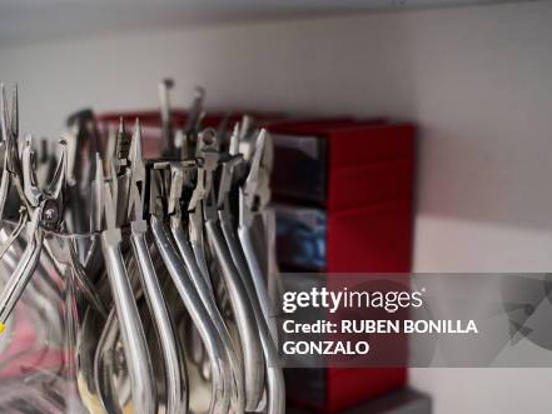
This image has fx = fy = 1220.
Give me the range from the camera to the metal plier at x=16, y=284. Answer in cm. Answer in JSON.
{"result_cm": 52.0}
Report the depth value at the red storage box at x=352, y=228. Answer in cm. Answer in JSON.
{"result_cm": 61.8}
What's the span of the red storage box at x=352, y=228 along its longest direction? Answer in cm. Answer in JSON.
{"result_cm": 14.7}
